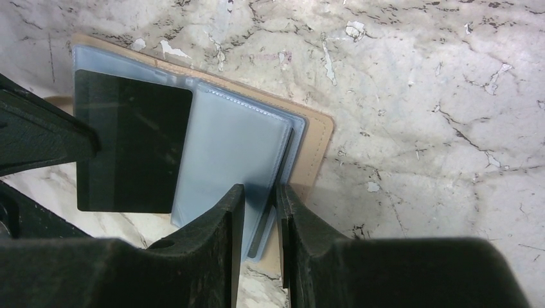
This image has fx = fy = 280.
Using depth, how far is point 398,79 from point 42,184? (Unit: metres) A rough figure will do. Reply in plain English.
The direct distance between point 398,79 and point 42,184 works out to 0.29 m.
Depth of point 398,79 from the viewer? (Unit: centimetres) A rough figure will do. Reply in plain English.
In this image, the depth of point 398,79 is roughly 12 cm.
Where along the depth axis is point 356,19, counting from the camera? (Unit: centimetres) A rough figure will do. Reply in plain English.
The camera sees point 356,19 at a depth of 12 cm.
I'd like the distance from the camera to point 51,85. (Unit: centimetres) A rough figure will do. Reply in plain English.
Point 51,85 is at a depth of 19 cm.
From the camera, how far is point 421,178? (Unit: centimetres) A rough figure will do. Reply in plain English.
From the viewpoint of this photo, point 421,178 is 13 cm away.
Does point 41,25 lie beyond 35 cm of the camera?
No.
